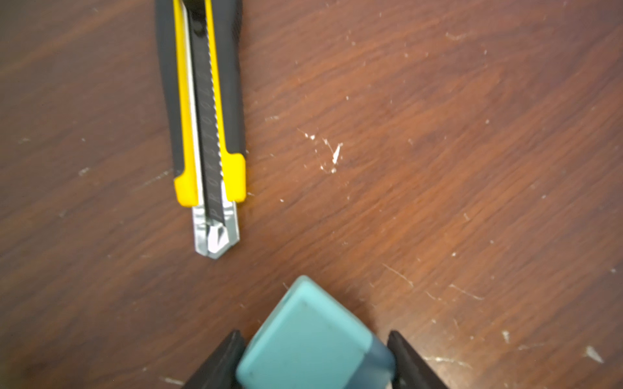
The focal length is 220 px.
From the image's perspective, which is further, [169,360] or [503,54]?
[503,54]

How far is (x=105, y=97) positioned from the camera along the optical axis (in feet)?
0.355

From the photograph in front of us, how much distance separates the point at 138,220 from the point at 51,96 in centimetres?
7.4

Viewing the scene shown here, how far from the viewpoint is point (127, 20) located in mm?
114

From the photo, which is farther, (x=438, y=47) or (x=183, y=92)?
(x=438, y=47)

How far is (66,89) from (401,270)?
0.184 m

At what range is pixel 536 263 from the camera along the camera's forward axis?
11.0 centimetres

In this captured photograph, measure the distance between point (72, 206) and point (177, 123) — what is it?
62 mm

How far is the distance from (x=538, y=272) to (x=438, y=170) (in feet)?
0.224

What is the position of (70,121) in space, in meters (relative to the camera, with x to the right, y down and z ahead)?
(-0.116, -0.041, 0.106)

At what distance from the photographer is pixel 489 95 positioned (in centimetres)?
12.2

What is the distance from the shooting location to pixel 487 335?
10.4 centimetres

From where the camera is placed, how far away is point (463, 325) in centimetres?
10.3

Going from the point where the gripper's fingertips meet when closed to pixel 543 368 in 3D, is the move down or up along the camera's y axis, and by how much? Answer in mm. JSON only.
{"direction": "down", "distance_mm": 19}

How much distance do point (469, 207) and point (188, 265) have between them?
0.139 m

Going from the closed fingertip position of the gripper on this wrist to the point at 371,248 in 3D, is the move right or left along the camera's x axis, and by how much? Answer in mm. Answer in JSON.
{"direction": "right", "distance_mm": 28}

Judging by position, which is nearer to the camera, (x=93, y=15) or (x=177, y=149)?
(x=177, y=149)

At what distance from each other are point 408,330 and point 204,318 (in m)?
0.093

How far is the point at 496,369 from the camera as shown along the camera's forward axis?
4.00 inches

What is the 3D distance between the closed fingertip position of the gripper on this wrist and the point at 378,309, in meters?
0.032

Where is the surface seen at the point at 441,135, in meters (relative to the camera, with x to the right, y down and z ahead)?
(0.069, -0.038, 0.117)

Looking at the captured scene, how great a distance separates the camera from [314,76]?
116 mm

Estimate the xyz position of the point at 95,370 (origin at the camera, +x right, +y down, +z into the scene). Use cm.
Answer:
(-9.2, 6.3, 9.2)

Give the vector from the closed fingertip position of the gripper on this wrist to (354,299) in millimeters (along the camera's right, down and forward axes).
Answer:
(20, -12, 6)

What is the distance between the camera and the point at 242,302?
0.098 m
